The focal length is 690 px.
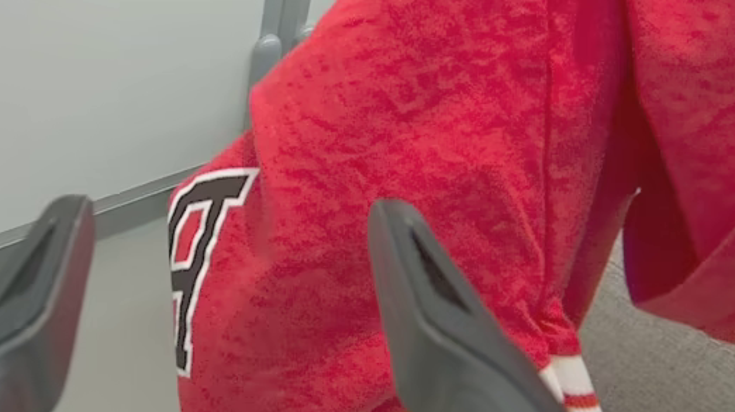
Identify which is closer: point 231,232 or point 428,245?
point 428,245

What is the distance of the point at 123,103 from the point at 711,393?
0.56 m

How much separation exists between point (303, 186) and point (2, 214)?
59.7 centimetres

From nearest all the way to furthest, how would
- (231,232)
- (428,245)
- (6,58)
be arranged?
(428,245)
(231,232)
(6,58)

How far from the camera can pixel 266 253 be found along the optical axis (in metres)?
0.17

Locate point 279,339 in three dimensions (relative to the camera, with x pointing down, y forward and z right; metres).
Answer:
(0.035, 0.181, -0.022)

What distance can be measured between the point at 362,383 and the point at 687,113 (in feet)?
0.32

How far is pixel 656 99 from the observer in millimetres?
163

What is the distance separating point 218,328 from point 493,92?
0.303ft

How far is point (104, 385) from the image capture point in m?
0.63

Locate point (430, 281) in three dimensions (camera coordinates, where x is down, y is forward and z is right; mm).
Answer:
(10, 92, 8)

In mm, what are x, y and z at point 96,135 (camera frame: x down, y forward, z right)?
(-75, 687, -281)

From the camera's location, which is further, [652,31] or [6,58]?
[6,58]

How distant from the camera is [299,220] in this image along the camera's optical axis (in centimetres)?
16.5

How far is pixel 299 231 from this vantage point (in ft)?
0.54

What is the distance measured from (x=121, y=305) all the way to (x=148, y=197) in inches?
6.88

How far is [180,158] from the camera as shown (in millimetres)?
803

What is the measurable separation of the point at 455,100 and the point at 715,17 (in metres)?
0.05

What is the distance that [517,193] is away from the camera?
0.17 metres

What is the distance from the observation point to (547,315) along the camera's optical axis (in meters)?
0.18

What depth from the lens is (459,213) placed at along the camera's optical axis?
0.17 metres

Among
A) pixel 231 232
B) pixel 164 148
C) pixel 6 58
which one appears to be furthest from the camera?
pixel 164 148
